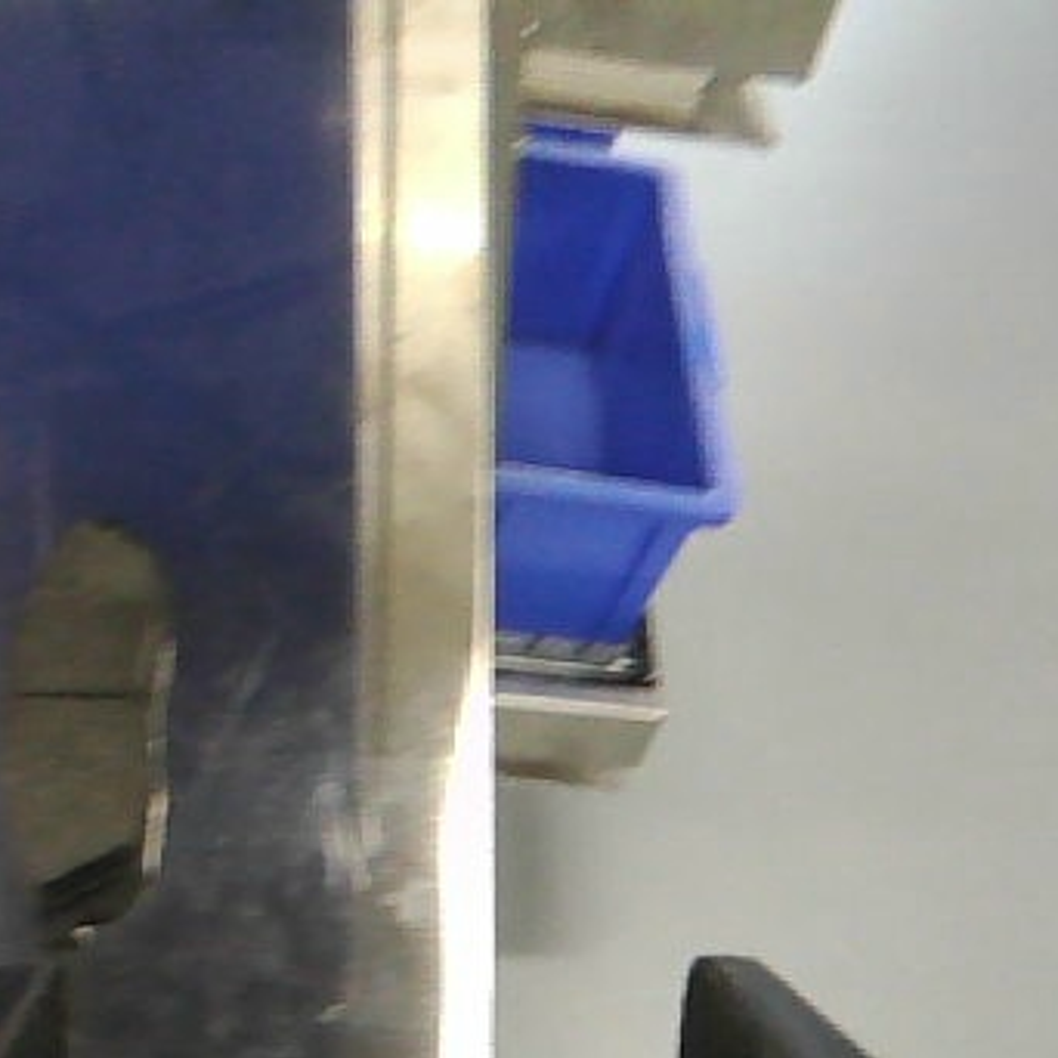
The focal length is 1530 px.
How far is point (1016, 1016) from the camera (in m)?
1.179
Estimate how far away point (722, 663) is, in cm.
135.6
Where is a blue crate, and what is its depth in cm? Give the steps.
Position in the image: (614, 450)
Opposite edges: (609, 643), (634, 161)
Size in pixels = sqrt((634 - 609)**2 + (643 - 161)**2) = 483 px
True size ~ 36.2 cm
Depth = focal length * true size / size in pixels = 1530 * 36.2 / 483 = 114.7 cm
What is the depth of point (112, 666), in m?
0.356
